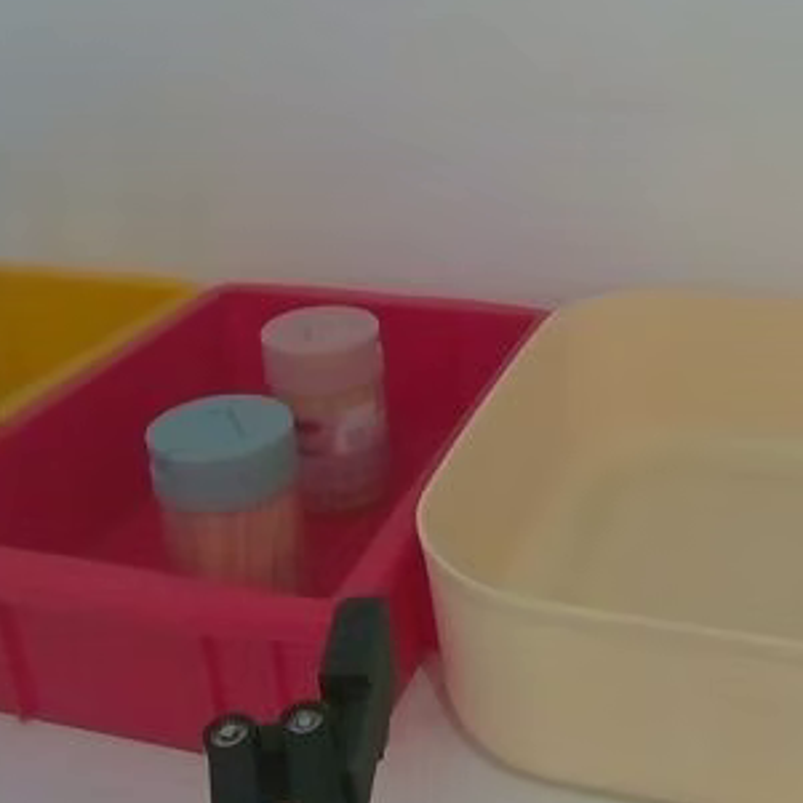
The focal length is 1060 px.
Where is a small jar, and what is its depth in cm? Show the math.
Pixel: (225, 452)
Opposite edges: (159, 498), (294, 489)
Apparent size = √((294 − 159)² + (498 − 489)²) = 135 px
Physical size ≈ 4.4 cm
Distance = focal length × physical size ÷ apparent size = 1060 × 4.4 ÷ 135 = 34.5 cm
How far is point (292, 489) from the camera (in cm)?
36.7
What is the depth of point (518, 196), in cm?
53.0
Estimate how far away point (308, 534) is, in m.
0.446
